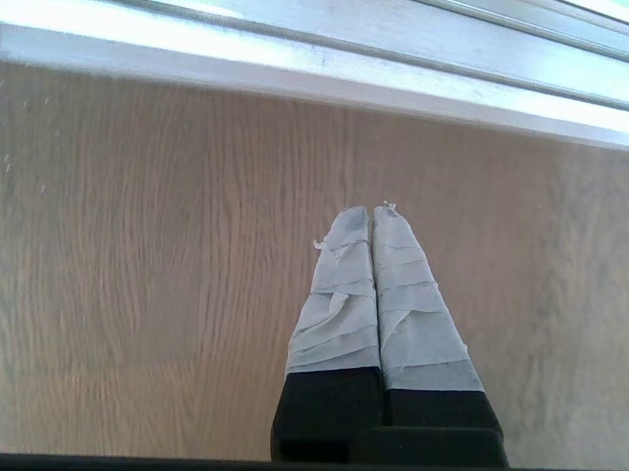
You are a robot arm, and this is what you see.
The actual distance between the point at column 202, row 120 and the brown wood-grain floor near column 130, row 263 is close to 12 centimetres.
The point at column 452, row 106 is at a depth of 35 centimetres.
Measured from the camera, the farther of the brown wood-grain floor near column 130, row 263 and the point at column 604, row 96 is the point at column 604, row 96.
